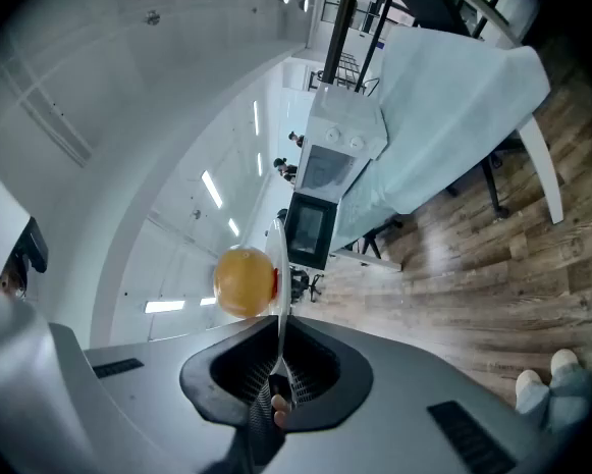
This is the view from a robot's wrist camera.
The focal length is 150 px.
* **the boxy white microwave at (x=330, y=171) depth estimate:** 55.4 centimetres
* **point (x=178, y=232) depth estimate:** 276.6 centimetres
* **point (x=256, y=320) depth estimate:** 9.2 centimetres
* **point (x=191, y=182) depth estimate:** 278.9 centimetres
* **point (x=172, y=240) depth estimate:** 260.2 centimetres
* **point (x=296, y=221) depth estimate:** 69.1 centimetres
